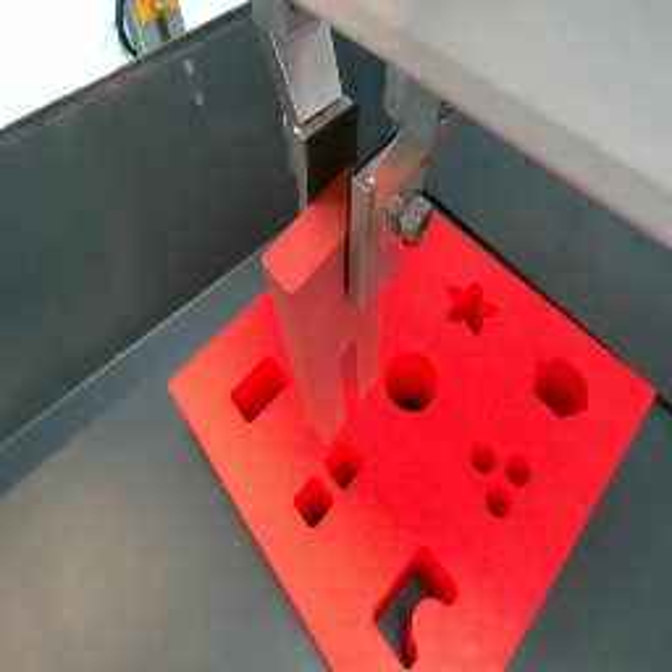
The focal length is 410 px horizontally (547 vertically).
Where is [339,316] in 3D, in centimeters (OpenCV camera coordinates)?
(0.5, -0.6, 16.2)

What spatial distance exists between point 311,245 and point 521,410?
184 mm

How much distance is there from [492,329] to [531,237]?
0.378ft

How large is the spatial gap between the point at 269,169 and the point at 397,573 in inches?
11.29

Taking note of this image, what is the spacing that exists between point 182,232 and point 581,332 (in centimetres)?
32.0

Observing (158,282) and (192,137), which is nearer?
(192,137)

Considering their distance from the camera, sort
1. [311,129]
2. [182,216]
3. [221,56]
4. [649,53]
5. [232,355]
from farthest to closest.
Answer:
[182,216] > [221,56] > [232,355] > [311,129] > [649,53]

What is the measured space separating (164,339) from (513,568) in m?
0.300

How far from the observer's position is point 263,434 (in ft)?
0.859

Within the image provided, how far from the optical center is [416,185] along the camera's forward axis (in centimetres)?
12.0

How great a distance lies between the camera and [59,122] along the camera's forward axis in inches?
11.18

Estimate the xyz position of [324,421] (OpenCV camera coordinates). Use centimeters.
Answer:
(-0.2, 3.1, 19.7)

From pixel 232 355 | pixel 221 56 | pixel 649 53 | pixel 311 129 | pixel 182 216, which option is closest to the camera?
pixel 649 53

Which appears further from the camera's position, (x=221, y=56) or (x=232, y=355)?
(x=221, y=56)

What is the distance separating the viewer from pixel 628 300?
31.6cm

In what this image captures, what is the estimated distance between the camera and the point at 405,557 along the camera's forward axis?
22.3 centimetres

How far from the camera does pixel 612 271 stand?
32.2 cm

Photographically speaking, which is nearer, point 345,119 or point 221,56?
point 345,119

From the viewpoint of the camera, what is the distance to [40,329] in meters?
0.316

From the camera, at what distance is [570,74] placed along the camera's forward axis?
61mm

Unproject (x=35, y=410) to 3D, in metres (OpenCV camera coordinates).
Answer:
(-0.241, 0.046, 0.333)

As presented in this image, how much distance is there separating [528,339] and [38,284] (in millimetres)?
359

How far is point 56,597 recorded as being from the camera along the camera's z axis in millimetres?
272
